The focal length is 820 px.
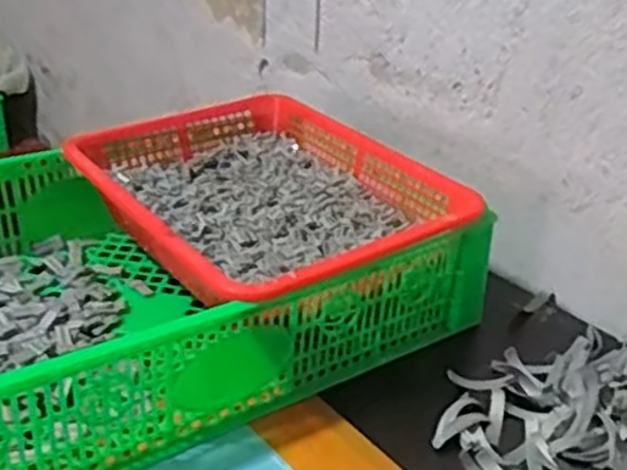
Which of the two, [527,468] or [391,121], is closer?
[527,468]

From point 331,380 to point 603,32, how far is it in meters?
0.33

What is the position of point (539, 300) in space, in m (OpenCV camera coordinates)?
(0.195, 0.056, 0.700)

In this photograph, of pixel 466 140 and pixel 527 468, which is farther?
pixel 466 140

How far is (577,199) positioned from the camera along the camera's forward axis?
66.7 centimetres

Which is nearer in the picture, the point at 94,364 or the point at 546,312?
the point at 94,364

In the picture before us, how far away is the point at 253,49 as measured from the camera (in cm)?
97.6

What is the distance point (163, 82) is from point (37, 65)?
14.11 inches

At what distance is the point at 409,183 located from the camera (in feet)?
2.24

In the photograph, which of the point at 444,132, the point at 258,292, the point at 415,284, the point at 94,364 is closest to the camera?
the point at 94,364

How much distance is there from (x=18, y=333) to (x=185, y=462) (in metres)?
0.15

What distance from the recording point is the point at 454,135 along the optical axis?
761 millimetres

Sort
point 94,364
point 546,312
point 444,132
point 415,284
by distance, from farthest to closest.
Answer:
point 444,132 → point 546,312 → point 415,284 → point 94,364

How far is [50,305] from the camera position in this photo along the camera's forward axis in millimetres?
609

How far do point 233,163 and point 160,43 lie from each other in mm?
454

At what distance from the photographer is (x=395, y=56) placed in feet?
2.59

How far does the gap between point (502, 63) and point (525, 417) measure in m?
0.30

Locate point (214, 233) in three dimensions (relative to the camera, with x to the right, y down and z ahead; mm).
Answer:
(-81, -1, 688)

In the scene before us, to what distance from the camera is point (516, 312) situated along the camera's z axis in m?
0.69

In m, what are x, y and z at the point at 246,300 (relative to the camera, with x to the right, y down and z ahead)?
(-0.041, 0.040, 0.505)

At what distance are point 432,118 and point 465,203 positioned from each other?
0.19 meters

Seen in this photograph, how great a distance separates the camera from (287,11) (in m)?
0.90

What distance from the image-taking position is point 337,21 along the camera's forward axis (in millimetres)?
826
